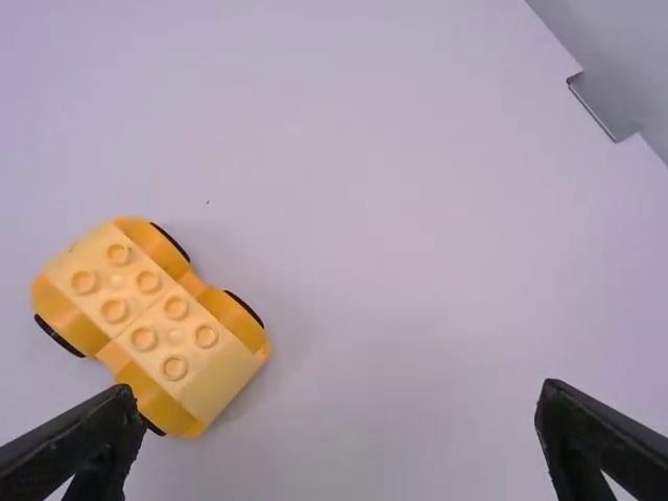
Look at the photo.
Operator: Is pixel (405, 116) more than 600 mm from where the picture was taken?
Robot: no
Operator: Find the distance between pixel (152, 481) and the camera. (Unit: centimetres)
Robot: 17.1
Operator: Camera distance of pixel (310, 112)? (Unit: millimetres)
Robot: 255
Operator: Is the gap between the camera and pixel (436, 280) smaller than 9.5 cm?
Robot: no
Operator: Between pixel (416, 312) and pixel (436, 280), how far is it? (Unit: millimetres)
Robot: 24
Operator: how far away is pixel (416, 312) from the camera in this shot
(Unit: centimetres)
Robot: 22.5
